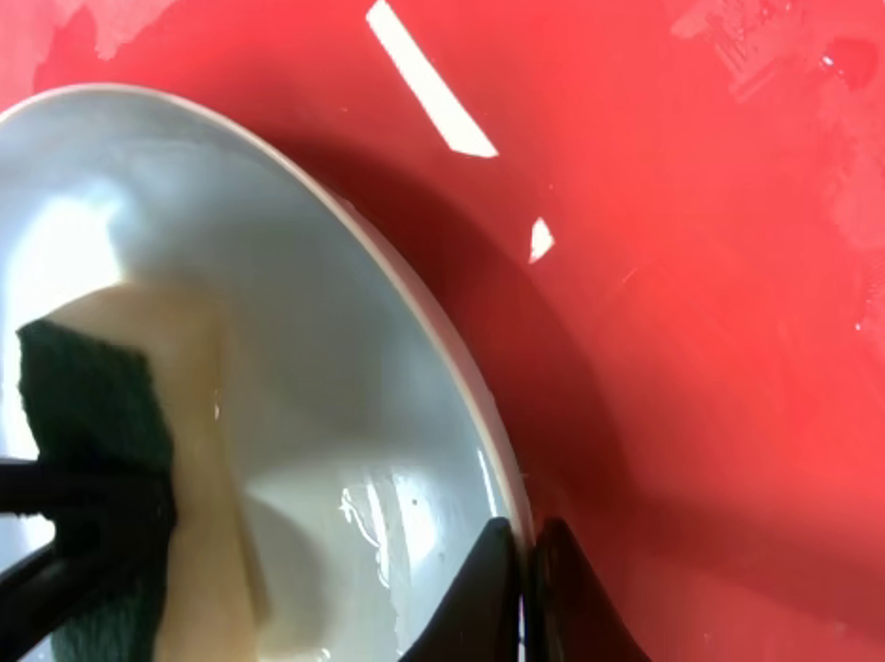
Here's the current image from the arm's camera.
Lateral shift needed to align the end effector with the sponge at (119, 353)? -> 8.0cm to the left
What distance separates the sponge at (119, 353) from the camera? -> Approximately 12.0cm
Tell me whether the sponge at (119, 353) is above or below the gripper axis in the wrist view, and how far. -> 1.5cm up
